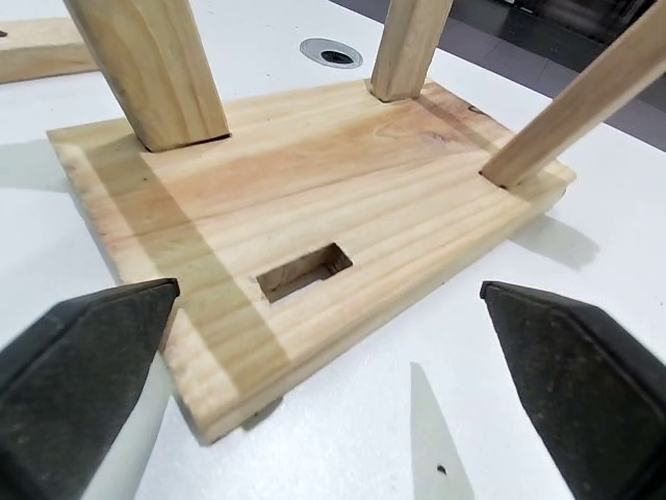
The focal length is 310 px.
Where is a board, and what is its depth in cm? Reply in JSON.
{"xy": [338, 192], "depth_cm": 15.4}
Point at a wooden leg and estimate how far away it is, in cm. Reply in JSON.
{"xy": [632, 63], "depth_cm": 12.4}
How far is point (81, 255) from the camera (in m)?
0.137
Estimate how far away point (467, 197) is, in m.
0.170
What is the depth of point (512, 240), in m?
0.198
